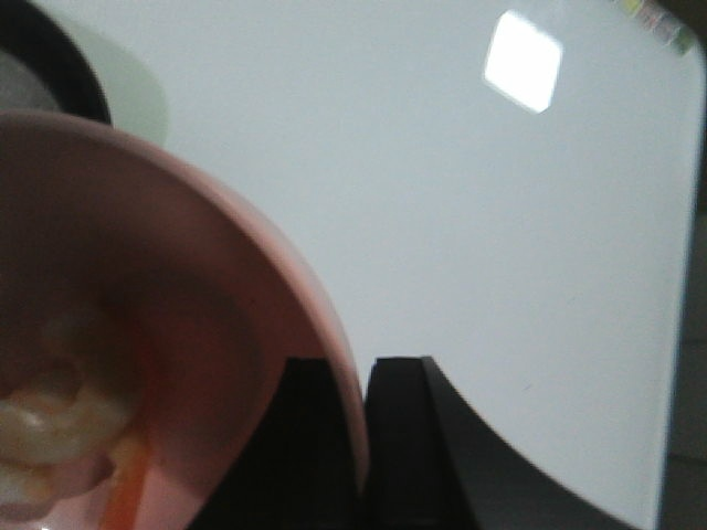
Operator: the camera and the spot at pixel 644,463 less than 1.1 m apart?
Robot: yep
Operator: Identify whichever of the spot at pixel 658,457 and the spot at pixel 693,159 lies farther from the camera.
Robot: Looks like the spot at pixel 693,159.
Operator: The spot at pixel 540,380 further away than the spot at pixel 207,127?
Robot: yep
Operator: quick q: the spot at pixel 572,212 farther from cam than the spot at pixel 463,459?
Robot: yep
